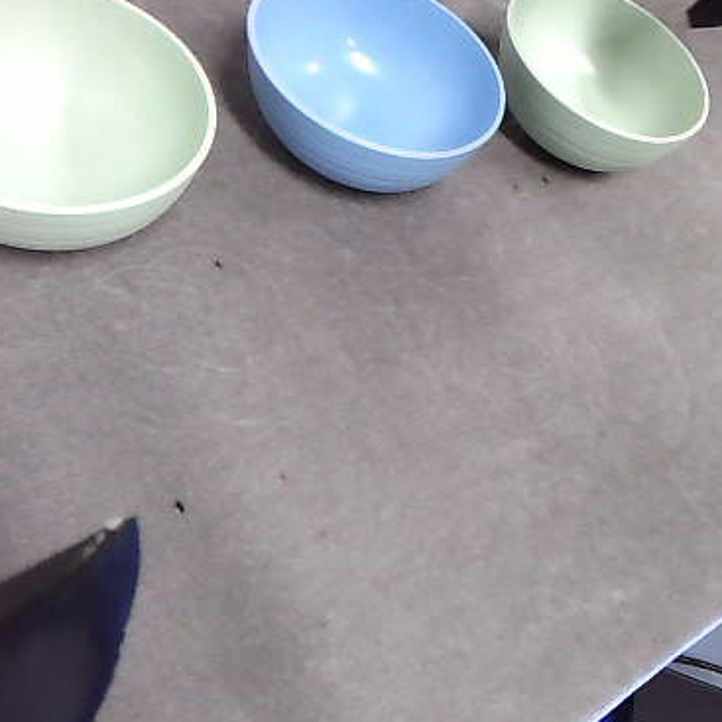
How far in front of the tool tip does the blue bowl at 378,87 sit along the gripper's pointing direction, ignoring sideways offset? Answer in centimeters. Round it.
Something like 41 centimeters.
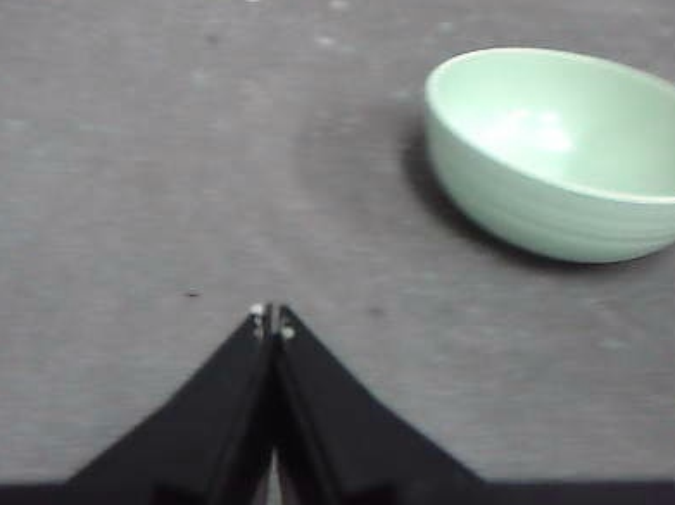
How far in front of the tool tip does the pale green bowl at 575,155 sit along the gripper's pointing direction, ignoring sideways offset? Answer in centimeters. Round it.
Something like 26 centimeters.
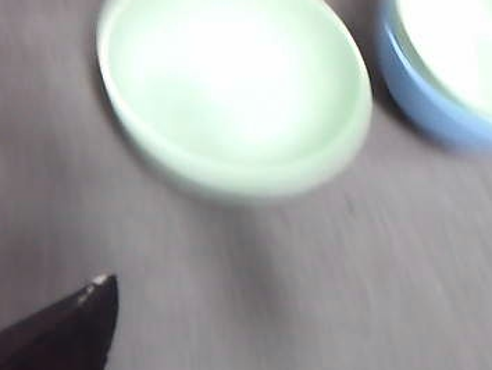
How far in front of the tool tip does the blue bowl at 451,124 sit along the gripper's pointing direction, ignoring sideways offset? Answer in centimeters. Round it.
Something like 24 centimeters.
